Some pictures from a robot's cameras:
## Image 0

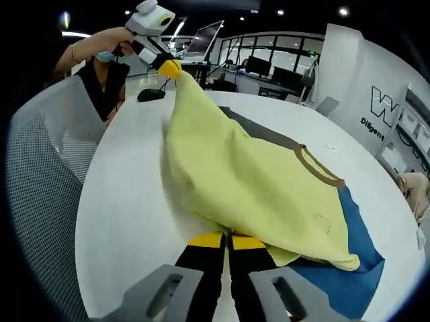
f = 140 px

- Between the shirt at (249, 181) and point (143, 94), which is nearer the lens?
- The shirt at (249, 181)
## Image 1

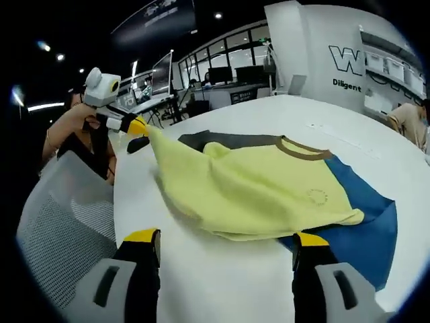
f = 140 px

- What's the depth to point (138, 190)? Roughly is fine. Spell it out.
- Twenty-six centimetres
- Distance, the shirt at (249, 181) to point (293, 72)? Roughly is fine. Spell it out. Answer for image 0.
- Three hundred fifty-two centimetres
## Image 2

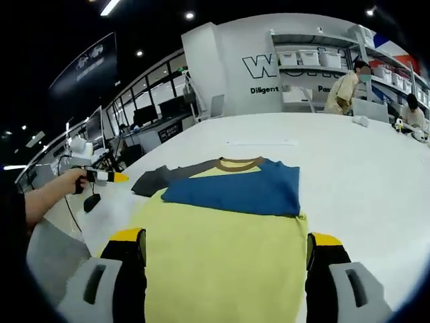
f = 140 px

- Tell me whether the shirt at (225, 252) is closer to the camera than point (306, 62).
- Yep
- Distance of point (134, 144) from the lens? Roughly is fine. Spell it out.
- Two hundred twenty-five centimetres
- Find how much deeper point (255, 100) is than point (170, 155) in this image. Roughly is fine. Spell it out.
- One hundred eighty centimetres
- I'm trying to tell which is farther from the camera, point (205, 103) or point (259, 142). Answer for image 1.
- Point (205, 103)
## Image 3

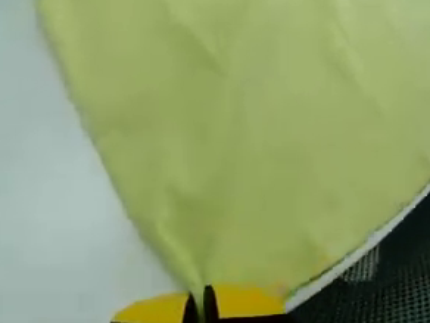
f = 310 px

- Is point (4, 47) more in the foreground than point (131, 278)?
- Nope
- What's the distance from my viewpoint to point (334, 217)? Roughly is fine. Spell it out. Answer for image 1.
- Thirteen centimetres
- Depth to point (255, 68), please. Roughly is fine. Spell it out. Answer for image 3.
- Sixteen centimetres
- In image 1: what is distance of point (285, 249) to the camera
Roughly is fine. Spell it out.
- Thirteen centimetres
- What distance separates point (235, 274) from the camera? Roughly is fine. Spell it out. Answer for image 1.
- Twelve centimetres
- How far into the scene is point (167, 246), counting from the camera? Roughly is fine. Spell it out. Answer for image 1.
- Fifteen centimetres
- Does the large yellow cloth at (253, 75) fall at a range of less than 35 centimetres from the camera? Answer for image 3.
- Yep
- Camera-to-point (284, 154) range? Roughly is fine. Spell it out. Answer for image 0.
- Twenty-five centimetres
